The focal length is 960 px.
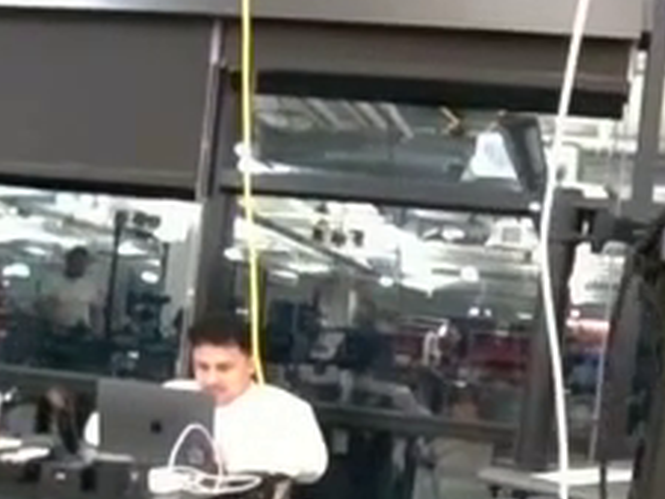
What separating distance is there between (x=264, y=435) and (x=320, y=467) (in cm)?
18.5

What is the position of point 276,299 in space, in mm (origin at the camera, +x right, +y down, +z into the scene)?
(-200, 194, 3611)

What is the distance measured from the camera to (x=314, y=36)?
332.8 cm

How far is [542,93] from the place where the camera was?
3238 mm

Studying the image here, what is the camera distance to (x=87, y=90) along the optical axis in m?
3.547

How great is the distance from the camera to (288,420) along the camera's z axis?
2.677 meters

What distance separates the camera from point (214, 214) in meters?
3.504

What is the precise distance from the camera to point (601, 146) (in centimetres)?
329.4

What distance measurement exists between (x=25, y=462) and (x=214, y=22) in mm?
1849

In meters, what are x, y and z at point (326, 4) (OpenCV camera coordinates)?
(-0.008, -0.799, 3.297)

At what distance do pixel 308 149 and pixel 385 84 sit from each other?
0.392 meters

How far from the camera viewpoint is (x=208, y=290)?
3483 millimetres

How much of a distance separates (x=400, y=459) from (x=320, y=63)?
1421 millimetres

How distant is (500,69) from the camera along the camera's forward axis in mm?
3195

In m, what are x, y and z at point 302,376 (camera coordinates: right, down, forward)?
(-0.103, 0.477, 3.562)

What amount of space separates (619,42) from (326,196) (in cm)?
114.4

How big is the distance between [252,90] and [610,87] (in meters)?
1.239

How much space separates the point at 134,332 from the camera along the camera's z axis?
361.2cm
